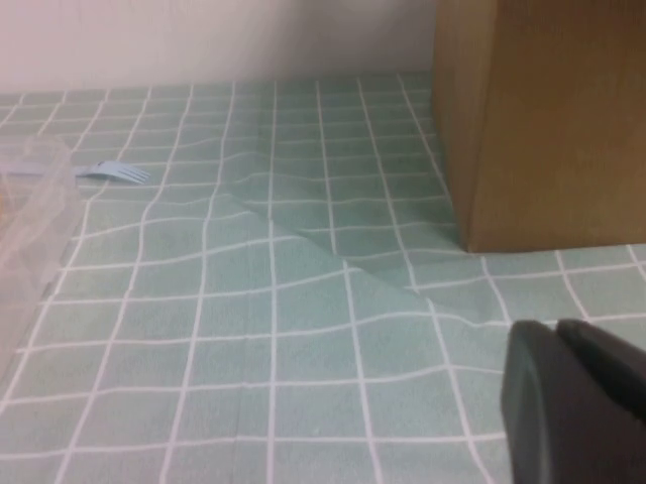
Q: Which is the closer of the two, the brown wooden block near column 545, row 121 or point column 246, row 80?
A: brown wooden block near column 545, row 121
Q: Okay, point column 19, row 455 versus point column 549, row 264: which one's closer to the camera?
A: point column 19, row 455
Q: Out of point column 502, row 350 and point column 367, row 443, which is closer in?
A: point column 367, row 443
Q: Guess how far point column 620, row 330 is from the lens. Measure in millimetres. No need to be exact. Just the number.
A: 347
Q: Camera-to-point column 107, row 416 range? Measure in millimetres. No need to be exact. Just the number.
A: 313
Q: How far would I have to move to get from point column 19, row 455 to the brown wooden block near column 545, row 121 in a straight line? Measure in millimetres. No need to be exact. Just the number.
A: 330
Q: How far is point column 246, row 80 from point column 620, row 330? Measure in millimetres. No need to be exact. Just the number.
A: 511
Q: Estimate the true distance between point column 502, row 350 and point column 367, row 443. Measure in millimetres. No need to be exact. Just the number.
A: 99
